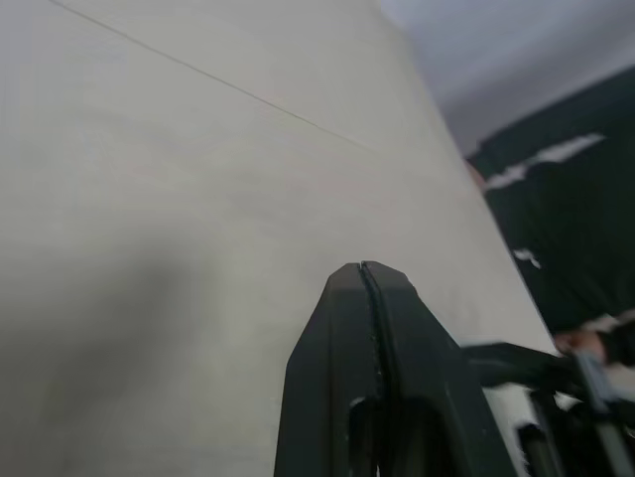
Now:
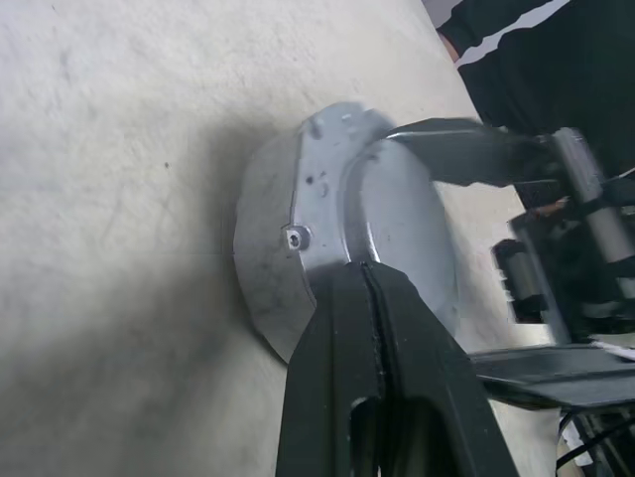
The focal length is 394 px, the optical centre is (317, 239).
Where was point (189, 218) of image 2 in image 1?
hidden
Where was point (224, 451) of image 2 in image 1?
out of view
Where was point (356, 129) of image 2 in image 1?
hidden
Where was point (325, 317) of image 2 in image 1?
on the gripper
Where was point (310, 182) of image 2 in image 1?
hidden
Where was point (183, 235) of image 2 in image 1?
hidden
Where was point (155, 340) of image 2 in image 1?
out of view
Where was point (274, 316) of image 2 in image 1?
out of view
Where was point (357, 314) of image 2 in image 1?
on the gripper
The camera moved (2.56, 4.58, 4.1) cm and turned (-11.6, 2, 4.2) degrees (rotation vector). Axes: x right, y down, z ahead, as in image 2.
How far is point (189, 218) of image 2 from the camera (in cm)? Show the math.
In image 1: hidden, so can't triangulate
Estimated depth ≈ 11.4 cm
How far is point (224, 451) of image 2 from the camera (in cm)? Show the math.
In image 1: out of view, so can't triangulate
Estimated depth ≈ 9.4 cm
